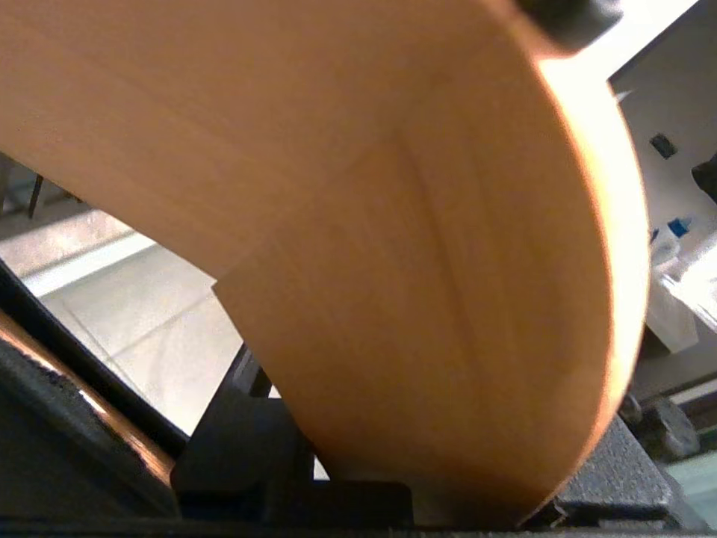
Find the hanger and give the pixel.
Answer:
[394,225]

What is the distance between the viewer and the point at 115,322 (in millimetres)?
1470

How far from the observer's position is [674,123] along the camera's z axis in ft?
5.028

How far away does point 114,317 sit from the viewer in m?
1.475

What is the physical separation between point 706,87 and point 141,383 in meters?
1.874

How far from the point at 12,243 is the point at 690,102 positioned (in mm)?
1903

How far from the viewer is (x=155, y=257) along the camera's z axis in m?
1.585

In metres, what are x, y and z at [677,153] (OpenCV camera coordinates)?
(0.997, -0.361, 1.539)

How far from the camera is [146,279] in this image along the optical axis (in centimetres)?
160.8

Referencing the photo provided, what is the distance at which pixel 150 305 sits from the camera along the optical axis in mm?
1573

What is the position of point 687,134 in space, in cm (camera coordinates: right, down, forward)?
(101.4, -41.5, 151.8)

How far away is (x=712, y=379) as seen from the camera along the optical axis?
1.190 meters

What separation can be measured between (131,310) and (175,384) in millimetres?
273

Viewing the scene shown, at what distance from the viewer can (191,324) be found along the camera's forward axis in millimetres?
1631
